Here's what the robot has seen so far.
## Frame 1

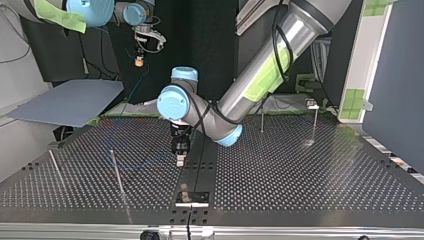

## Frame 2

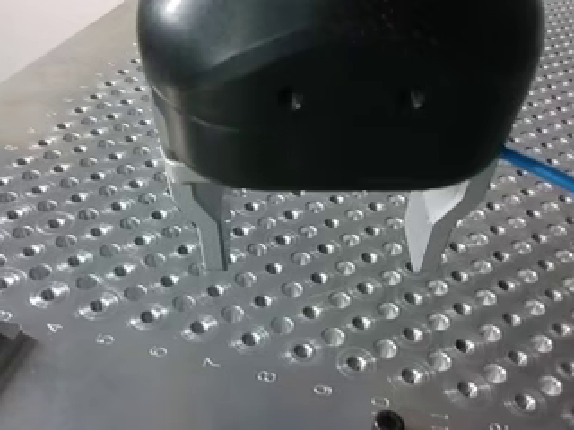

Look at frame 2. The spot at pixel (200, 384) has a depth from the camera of 185 mm.
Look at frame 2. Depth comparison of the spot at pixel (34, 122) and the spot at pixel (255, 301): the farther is the spot at pixel (34, 122).
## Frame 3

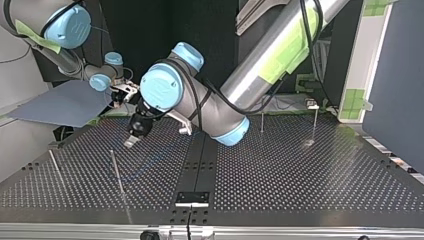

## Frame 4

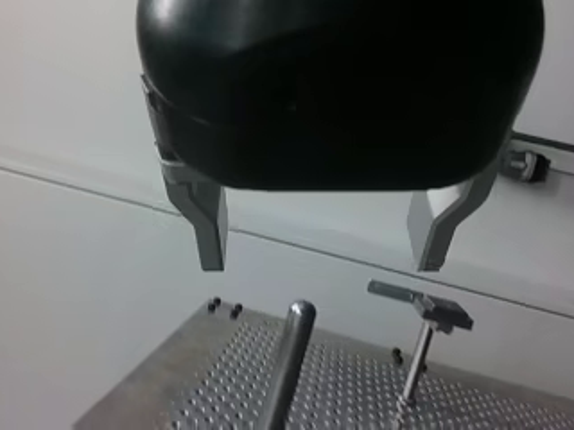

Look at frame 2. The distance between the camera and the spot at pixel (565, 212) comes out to 290 mm.
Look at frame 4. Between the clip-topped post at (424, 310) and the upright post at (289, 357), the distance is 295 mm.
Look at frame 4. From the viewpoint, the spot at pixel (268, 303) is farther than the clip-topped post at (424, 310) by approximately 697 mm.
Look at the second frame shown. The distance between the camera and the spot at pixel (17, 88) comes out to 342 mm.
